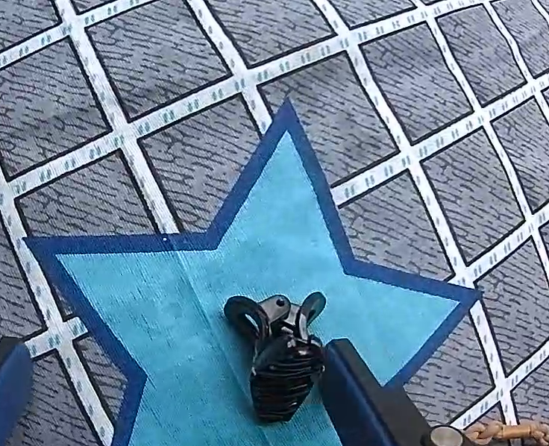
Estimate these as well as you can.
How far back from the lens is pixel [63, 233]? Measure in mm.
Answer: Its depth is about 118 mm.
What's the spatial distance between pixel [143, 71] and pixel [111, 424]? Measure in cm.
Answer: Around 10.4 cm, point to point.
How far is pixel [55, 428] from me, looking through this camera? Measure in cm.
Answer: 10.9 cm or so.
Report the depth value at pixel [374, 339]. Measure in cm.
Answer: 13.4 cm.
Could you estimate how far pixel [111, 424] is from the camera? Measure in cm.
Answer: 11.3 cm.
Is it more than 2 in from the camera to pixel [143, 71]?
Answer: yes
